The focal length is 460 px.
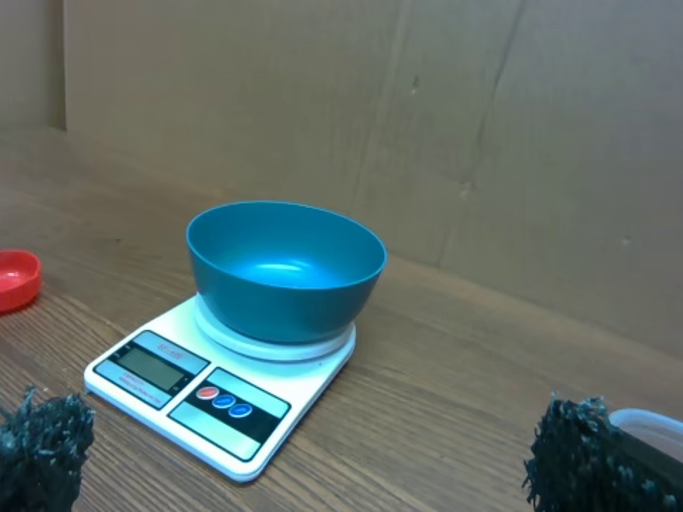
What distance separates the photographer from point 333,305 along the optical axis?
340 millimetres

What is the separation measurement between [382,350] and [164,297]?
0.222m

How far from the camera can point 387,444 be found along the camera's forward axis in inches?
13.43

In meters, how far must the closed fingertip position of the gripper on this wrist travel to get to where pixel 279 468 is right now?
0.236

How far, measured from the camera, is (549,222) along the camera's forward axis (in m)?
0.573

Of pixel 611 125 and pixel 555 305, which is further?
pixel 555 305

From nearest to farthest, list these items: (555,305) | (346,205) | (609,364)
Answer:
(609,364), (555,305), (346,205)

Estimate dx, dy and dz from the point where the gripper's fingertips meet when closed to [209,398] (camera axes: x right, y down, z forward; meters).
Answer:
(-0.088, 0.067, 0.227)

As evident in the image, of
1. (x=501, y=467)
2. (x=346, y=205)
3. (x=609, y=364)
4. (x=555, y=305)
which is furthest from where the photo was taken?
(x=346, y=205)

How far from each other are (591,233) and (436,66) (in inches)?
10.87

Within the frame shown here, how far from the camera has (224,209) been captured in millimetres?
433

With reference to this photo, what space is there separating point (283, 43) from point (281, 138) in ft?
0.444

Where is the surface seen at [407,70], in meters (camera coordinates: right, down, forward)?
(0.084, -0.239, 0.596)

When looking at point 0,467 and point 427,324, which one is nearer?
point 0,467

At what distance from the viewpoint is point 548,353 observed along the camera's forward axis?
50.1 centimetres

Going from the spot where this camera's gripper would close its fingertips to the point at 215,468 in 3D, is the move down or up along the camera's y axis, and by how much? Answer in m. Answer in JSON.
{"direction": "down", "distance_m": 0.103}

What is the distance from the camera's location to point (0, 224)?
528 mm

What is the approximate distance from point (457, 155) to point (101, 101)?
68.0 centimetres

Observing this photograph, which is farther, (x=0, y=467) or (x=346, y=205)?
(x=346, y=205)

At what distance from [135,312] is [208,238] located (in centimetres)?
10.1

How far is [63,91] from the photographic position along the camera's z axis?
0.946m

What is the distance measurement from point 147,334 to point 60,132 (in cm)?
77.2

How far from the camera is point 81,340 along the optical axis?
37.5 centimetres

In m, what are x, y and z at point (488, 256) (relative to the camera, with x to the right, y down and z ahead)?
(0.193, 0.001, 0.618)

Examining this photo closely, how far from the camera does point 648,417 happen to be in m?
0.305

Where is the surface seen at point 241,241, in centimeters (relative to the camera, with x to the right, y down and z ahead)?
(-10.0, -1.5, 45.4)

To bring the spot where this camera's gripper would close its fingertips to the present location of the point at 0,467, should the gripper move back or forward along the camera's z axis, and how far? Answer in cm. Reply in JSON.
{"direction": "back", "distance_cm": 2.9}
